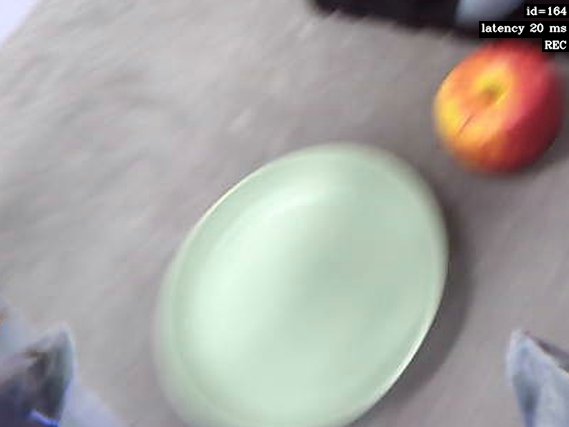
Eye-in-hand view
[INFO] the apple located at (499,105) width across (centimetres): 7.3
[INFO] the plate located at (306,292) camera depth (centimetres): 43.1
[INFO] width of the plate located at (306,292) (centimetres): 23.0
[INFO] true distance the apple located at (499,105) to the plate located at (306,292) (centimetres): 17.2
